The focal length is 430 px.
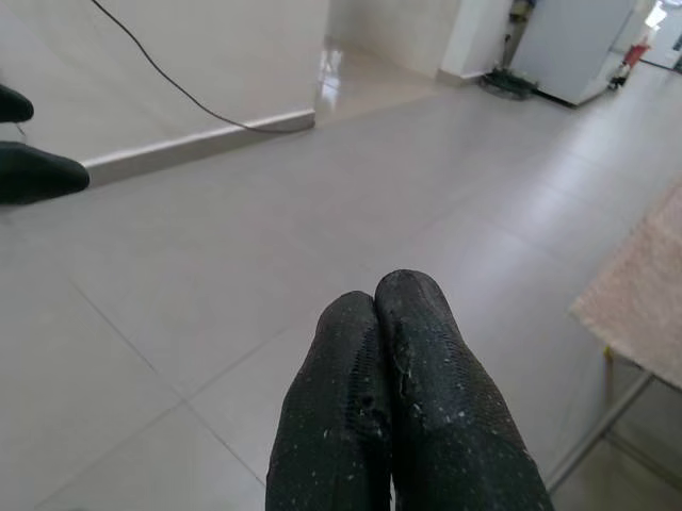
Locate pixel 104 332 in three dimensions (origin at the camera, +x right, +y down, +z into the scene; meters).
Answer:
(-0.471, 0.163, 0.867)

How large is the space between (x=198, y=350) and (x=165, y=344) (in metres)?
0.067

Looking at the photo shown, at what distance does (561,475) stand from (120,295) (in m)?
0.915

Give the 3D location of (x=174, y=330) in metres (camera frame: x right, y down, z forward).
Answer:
(-0.345, 0.164, 0.899)

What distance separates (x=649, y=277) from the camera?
0.303 m

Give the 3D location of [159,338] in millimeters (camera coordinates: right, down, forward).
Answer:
(-368, 176, 880)

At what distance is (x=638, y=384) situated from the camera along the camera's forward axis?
714mm

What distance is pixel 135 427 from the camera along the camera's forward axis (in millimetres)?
750

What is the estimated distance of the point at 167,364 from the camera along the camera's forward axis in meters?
0.840

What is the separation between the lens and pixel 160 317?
3.008ft

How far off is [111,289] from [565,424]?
3.288 feet

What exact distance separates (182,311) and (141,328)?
0.291 feet

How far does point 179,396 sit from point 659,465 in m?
0.855

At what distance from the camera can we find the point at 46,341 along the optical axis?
831mm

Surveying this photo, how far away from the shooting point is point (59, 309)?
889 mm

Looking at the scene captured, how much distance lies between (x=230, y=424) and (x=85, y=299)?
0.425 m

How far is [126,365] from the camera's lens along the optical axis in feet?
2.703

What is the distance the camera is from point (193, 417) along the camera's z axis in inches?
30.59
